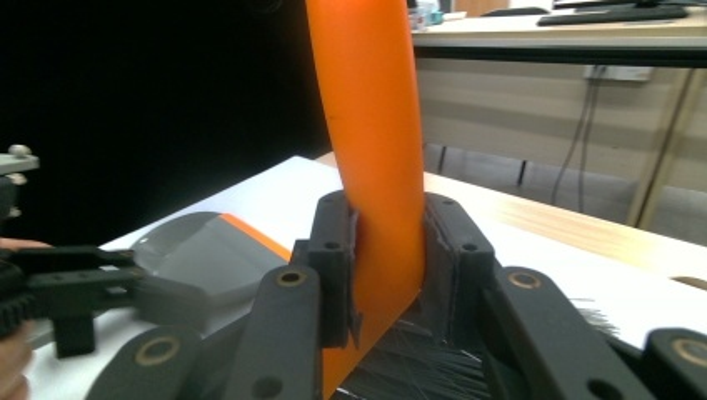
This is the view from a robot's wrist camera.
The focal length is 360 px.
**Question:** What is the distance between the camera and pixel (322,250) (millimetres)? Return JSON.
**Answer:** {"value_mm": 72}

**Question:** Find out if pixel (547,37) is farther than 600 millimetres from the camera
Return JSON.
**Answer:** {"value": true}

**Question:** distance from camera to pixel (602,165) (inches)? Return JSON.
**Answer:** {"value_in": 49.6}

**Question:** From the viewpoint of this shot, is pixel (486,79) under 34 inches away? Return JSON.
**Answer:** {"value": false}

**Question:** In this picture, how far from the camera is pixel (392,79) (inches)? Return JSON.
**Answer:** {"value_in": 3.1}

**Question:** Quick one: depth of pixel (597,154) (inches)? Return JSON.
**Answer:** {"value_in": 49.2}

